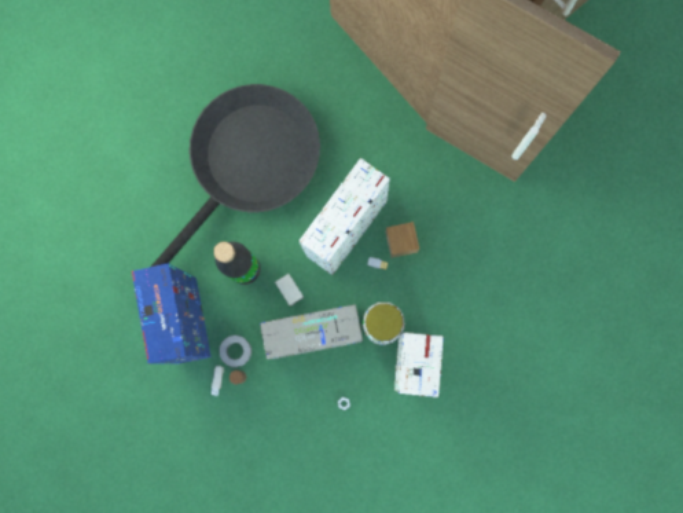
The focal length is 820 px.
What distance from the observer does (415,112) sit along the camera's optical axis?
1.542 m

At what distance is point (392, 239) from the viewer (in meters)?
1.462

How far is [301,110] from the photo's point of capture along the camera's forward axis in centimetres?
151.1

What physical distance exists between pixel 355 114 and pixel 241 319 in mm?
437

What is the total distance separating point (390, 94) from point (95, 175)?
57.7cm

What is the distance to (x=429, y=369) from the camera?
4.297 ft

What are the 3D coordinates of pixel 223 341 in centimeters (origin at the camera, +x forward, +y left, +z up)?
(147.6, 21.3, -15.4)

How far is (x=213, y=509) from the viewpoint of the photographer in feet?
4.780

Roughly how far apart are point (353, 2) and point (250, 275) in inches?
19.62

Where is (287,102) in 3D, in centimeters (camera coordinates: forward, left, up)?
(152.1, 9.9, 28.5)

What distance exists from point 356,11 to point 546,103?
1.443 ft

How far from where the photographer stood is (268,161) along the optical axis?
1.532m

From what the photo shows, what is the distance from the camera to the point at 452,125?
142.8cm

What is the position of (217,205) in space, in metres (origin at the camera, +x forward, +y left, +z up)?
(1.491, 0.225, 0.093)

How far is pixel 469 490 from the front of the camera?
145.0 centimetres

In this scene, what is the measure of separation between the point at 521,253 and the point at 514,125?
31.4cm

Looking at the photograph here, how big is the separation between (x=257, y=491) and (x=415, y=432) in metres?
0.301

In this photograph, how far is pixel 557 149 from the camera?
1.525 m
